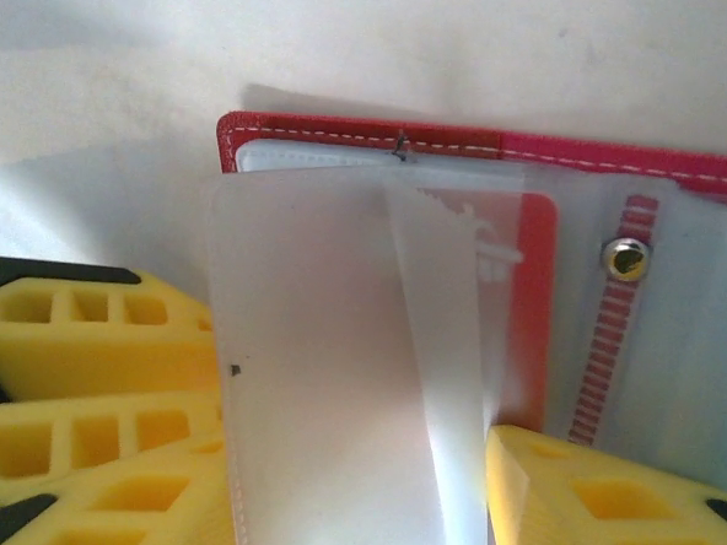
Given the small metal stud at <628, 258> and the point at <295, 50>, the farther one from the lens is the point at <295, 50>.
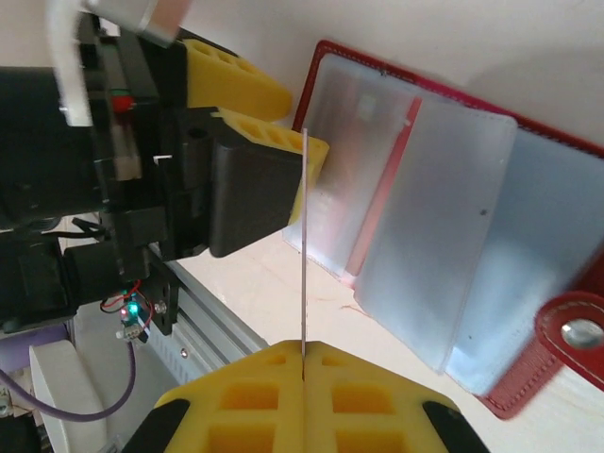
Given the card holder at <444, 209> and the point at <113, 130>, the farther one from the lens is the card holder at <444, 209>.
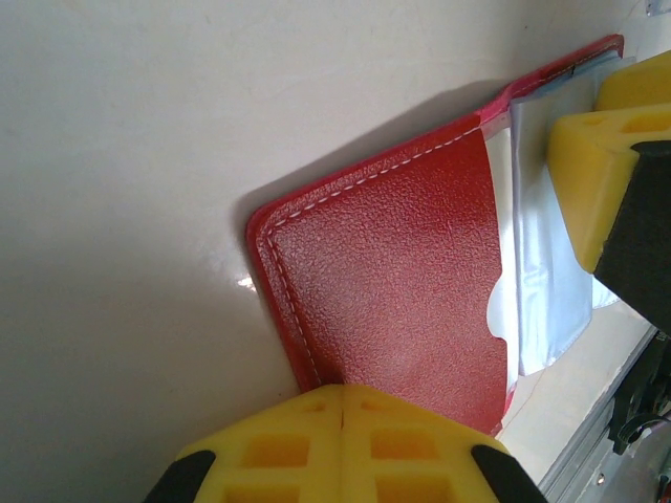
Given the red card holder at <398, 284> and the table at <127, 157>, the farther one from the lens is the red card holder.
